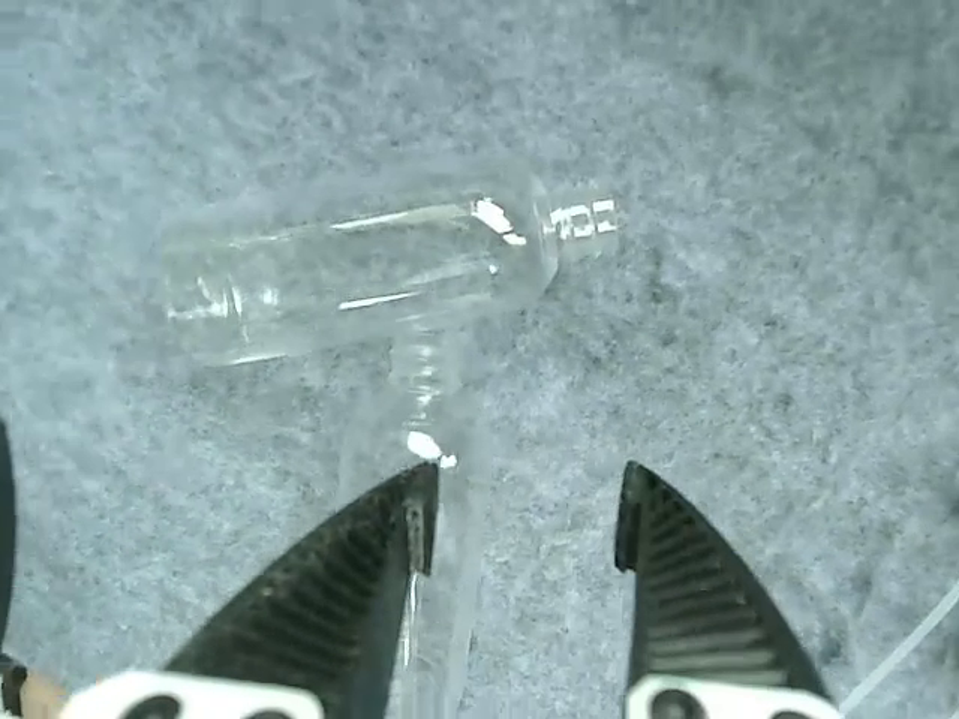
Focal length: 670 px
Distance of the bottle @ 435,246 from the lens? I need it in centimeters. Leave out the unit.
19.3
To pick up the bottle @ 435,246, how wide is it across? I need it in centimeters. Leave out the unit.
4.4
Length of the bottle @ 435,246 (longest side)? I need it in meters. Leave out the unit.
0.133
